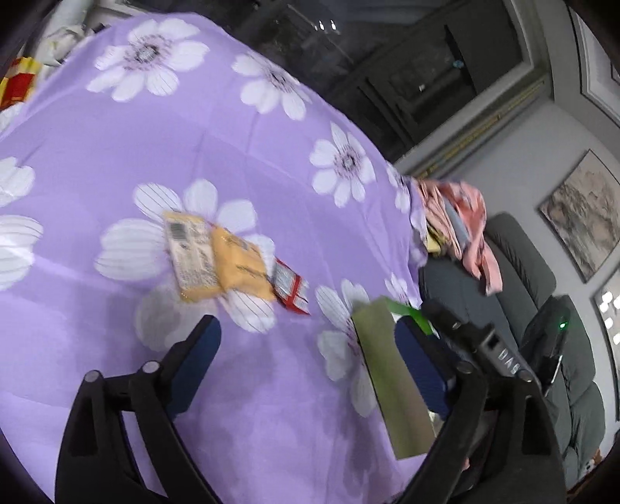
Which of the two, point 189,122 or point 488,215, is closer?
point 189,122

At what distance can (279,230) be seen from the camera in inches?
16.04

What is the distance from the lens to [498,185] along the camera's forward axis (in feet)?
3.85

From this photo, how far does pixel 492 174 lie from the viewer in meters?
1.22

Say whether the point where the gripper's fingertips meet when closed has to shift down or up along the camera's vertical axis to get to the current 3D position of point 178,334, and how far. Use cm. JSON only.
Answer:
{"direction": "down", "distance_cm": 4.0}

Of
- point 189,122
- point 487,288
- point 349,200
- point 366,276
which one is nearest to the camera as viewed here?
point 189,122

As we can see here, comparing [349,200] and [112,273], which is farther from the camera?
[349,200]

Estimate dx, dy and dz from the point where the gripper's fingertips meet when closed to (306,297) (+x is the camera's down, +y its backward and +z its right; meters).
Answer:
(0.032, -0.223, -0.007)

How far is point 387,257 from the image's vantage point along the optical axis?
2.464ft

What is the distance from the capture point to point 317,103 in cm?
56.9

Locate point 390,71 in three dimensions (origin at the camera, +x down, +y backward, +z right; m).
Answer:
(-0.989, -0.967, 0.430)

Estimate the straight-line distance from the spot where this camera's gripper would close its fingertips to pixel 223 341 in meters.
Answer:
0.13

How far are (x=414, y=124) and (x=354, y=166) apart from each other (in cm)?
102.4

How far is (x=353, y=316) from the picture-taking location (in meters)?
0.40

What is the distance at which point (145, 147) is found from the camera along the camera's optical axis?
26.8cm

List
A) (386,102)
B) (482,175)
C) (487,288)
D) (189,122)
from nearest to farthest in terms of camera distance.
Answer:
(189,122) → (487,288) → (386,102) → (482,175)

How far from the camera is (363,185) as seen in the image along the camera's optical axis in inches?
27.32

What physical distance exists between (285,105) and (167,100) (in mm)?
271

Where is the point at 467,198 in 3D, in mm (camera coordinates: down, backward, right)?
(-235, -852, 682)

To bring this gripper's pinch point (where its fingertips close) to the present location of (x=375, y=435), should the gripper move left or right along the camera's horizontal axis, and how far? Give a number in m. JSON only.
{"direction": "right", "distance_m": 0.090}

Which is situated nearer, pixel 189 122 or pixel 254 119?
pixel 189 122

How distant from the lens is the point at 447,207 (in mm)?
884

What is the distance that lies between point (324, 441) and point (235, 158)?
483mm

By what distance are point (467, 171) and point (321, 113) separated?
1.34 m

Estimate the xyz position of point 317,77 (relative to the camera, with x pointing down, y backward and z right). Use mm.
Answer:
(-919, -1000, 32)

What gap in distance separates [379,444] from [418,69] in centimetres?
163.7

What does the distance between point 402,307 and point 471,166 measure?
1.49m
